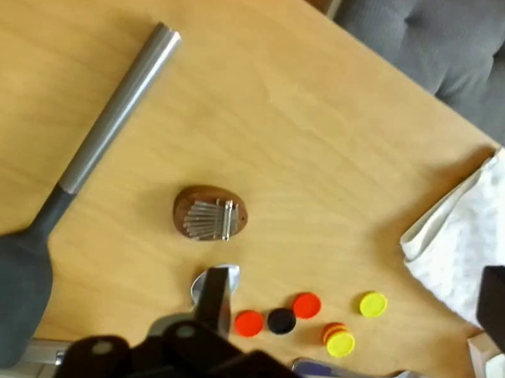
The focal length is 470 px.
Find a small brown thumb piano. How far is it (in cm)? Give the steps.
Position in the image: (210, 213)
Opposite edges: (173, 213), (247, 213)
Apparent span = 247 - 173 = 74 px
True span ≈ 6.9 cm
Distance = focal length * true span / apparent span = 470 * 6.9 / 74 = 43.8 cm
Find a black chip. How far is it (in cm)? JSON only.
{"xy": [281, 321], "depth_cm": 50.8}
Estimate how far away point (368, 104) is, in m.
0.43
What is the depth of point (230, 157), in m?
0.43
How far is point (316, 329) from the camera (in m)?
0.53
